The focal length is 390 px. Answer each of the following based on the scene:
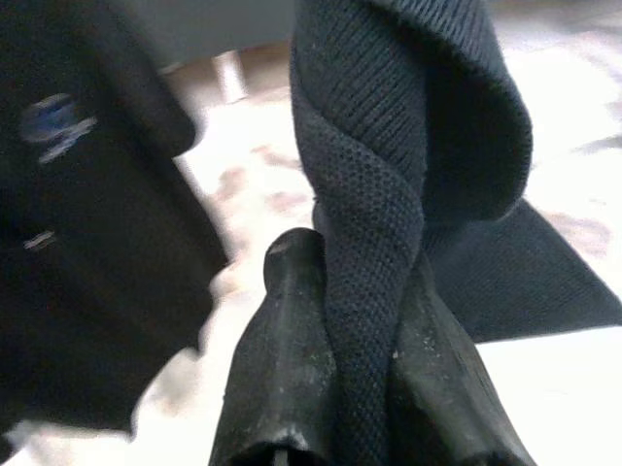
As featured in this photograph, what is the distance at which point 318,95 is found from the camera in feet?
0.200

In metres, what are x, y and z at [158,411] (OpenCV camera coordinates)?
(-0.300, 0.342, 0.760)

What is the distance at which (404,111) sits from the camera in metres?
0.060

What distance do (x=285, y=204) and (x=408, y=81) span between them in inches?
36.73

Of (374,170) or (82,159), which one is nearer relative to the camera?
(374,170)

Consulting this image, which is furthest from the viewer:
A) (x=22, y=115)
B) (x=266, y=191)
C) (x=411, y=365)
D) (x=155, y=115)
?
(x=266, y=191)

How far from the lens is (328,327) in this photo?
0.197ft

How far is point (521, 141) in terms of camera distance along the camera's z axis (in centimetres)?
7.0

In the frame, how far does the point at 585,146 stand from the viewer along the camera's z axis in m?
0.994

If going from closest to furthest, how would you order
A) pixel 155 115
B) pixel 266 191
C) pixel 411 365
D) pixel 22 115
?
1. pixel 411 365
2. pixel 22 115
3. pixel 155 115
4. pixel 266 191

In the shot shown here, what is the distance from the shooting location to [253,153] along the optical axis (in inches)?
42.96

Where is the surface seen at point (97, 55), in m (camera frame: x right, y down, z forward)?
(-0.209, -0.176, 0.376)

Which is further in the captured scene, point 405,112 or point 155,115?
point 155,115

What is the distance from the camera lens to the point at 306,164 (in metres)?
0.062

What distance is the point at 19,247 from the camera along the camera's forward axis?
359 mm

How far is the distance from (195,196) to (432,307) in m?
0.558

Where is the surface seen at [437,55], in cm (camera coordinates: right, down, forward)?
(2.0, -2.9, 6.2)

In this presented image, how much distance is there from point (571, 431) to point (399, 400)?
2.703 feet

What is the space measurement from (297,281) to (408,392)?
0.083 ft

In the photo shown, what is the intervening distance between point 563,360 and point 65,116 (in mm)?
872

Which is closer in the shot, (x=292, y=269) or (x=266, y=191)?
(x=292, y=269)

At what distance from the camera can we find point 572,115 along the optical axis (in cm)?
105.4
